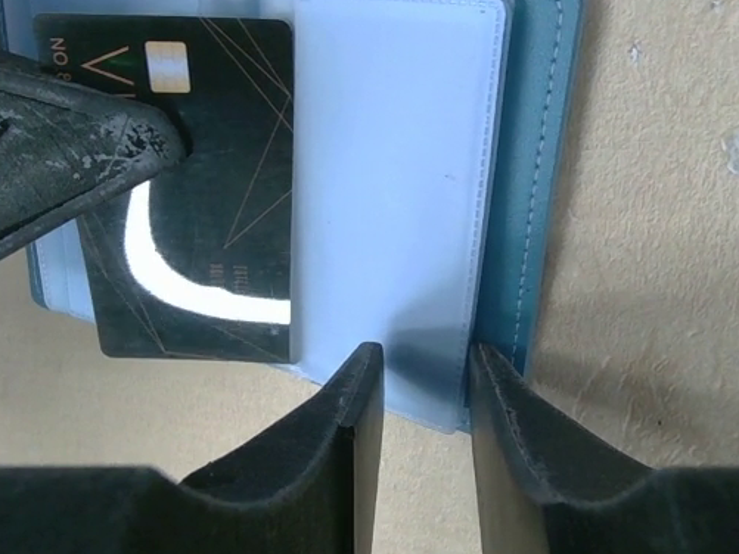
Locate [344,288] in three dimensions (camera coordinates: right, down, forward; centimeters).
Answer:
(-0.6, 0.3, 15.8)

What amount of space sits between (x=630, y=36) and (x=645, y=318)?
5.7cm

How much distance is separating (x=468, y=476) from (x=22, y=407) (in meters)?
0.183

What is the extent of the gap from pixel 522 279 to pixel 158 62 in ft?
0.316

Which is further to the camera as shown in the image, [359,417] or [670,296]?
[670,296]

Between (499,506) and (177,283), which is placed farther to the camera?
(177,283)

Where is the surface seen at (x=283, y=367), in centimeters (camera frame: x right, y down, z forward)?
(-2.3, 2.5, 17.8)

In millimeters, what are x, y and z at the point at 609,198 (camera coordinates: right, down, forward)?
(50, -16, 128)

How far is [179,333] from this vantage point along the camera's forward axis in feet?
0.580

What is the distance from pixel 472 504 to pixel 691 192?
9.7 cm

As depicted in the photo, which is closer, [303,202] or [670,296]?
[670,296]

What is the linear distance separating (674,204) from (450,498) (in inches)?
3.79

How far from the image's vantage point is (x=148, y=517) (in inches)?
1.44

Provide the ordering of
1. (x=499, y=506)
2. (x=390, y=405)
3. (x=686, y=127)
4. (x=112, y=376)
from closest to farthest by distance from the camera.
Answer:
(x=499, y=506) → (x=686, y=127) → (x=390, y=405) → (x=112, y=376)

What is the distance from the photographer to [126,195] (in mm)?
165

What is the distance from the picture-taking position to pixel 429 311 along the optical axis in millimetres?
148

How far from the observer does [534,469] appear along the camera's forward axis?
74 mm

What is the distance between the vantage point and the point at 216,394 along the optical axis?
0.203 m

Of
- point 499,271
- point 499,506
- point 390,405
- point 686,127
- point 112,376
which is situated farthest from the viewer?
point 112,376

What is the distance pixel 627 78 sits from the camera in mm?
120

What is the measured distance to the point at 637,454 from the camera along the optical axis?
0.459 ft

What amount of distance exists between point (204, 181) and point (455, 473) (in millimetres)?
98

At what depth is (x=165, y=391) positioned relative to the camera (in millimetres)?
214
